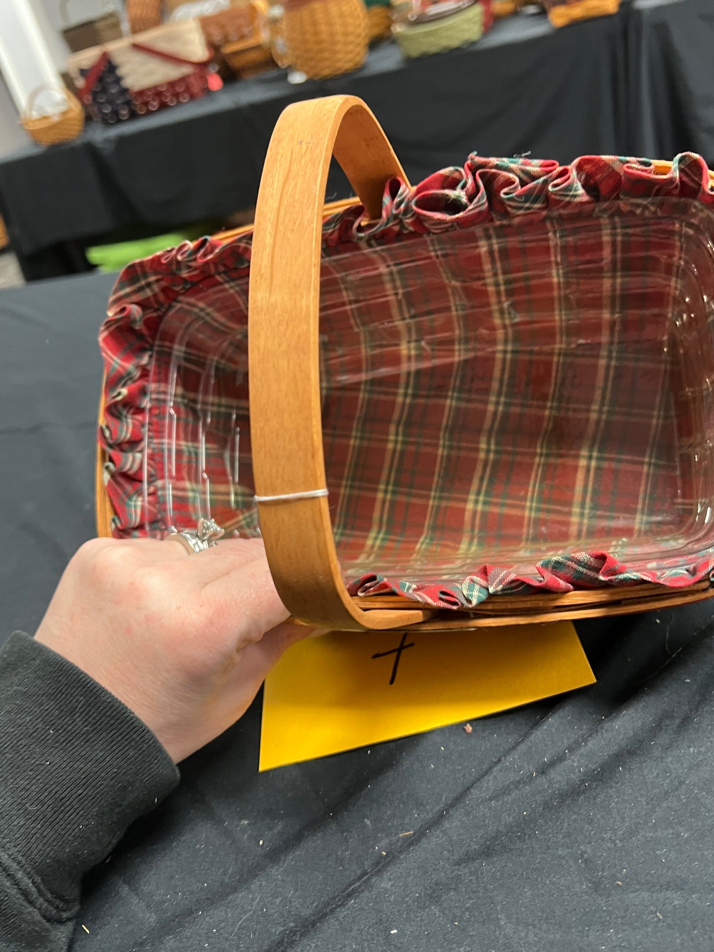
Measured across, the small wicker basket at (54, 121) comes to 0.15 m.
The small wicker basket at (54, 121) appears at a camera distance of 1.85 m.
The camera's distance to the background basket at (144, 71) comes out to 1.84 m.
